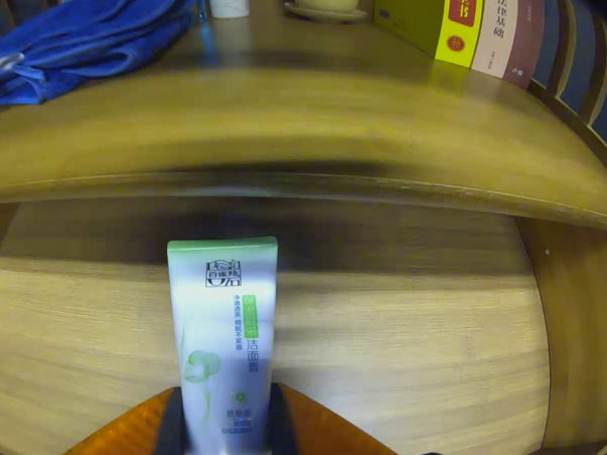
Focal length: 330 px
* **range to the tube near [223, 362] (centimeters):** 10.4
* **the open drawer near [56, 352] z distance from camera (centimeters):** 17.5
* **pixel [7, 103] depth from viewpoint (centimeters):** 15.5
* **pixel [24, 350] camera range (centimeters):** 16.9
